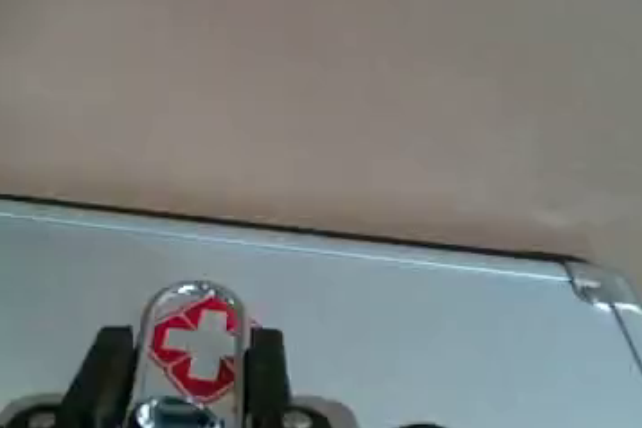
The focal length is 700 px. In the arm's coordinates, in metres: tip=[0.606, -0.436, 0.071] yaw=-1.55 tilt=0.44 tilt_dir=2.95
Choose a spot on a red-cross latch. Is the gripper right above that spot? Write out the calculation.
Red-cross latch: pixel (195, 346)
Going straight down, the gripper lands at: (192, 365)
Offset right in the image: about -0.001 m
Offset up in the image: about -0.003 m
Image right, in the arm's axes = (cos(yaw), sin(yaw)) = (cos(-1.55), sin(-1.55)) = (0.021, -1.000)
Image up, in the arm's axes = (-sin(yaw), cos(yaw)) = (1.000, 0.021)
Move = offset right * image right + offset up * image up = -0.001 * (0.021, -1.000) + (-0.003) * (1.000, 0.021) = (-0.003, 0.001) m
Goal = tip + move = (0.606, -0.436) + (-0.003, 0.001) = (0.603, -0.435) m
Distance to move = sqrt((-0.003)^2 + 0.001^2) = 0.003 m
Lined up (within 0.02 m)? 0.003 < 0.02, so yes
